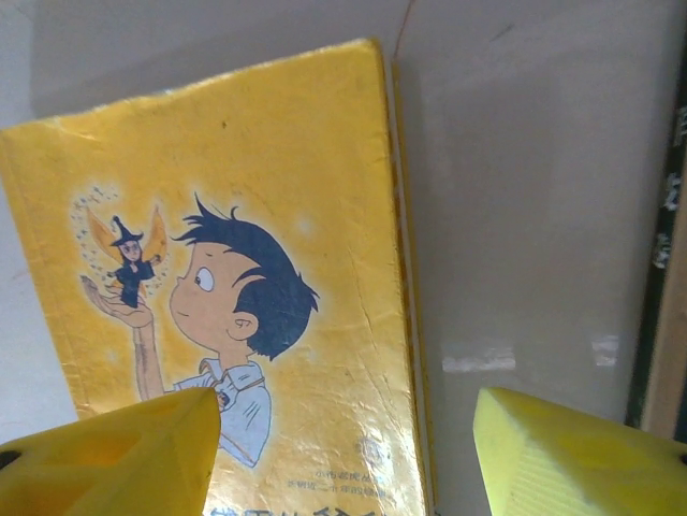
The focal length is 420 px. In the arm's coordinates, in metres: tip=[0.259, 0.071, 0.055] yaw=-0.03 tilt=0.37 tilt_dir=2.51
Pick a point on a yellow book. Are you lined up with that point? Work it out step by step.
Yellow book: pixel (237, 280)
Spot straight below the gripper: (368, 370)
Error right in the image ≈ -0.039 m
Error up in the image ≈ 0.020 m
Image right, in the arm's axes = (cos(yaw), sin(yaw)) = (cos(-0.03), sin(-0.03)) = (1.000, -0.030)
Image up, in the arm's axes = (-sin(yaw), cos(yaw)) = (0.030, 1.000)
Move = error right × image right + error up × image up = -0.039 × (1.000, -0.030) + 0.020 × (0.030, 1.000) = (-0.038, 0.021) m
Target = tip + move = (0.259, 0.071) + (-0.038, 0.021) = (0.221, 0.092) m
Length of the move = √((-0.038)² + 0.021²) = 0.043 m
Lined up (within 0.02 m)? 0.043 ≥ 0.02, so no
